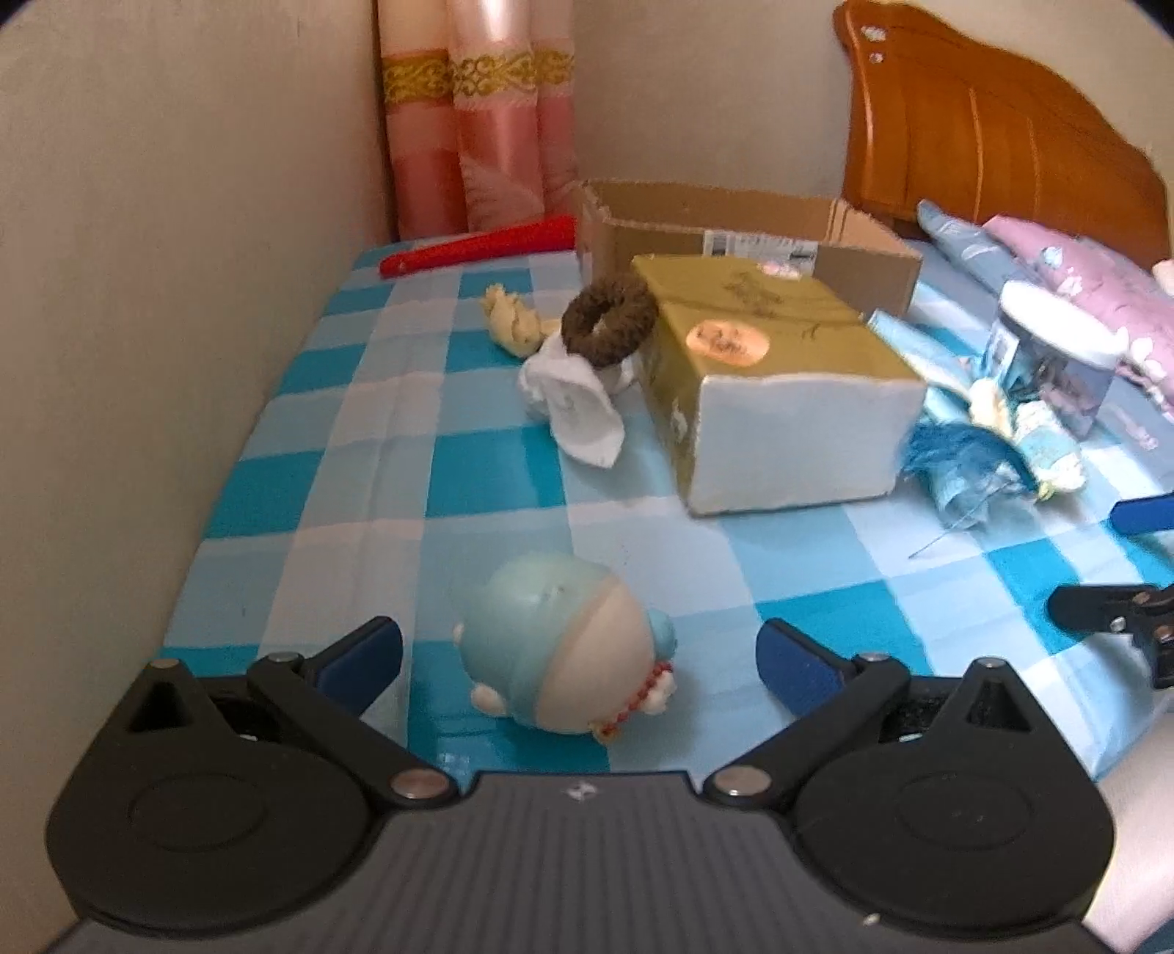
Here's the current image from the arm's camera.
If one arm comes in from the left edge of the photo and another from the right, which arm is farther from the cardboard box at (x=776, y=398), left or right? left
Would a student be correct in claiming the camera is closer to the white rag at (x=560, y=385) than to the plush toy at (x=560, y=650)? no
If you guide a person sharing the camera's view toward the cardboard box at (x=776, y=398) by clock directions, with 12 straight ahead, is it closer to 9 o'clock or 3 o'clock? 3 o'clock
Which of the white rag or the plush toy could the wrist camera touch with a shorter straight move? the plush toy
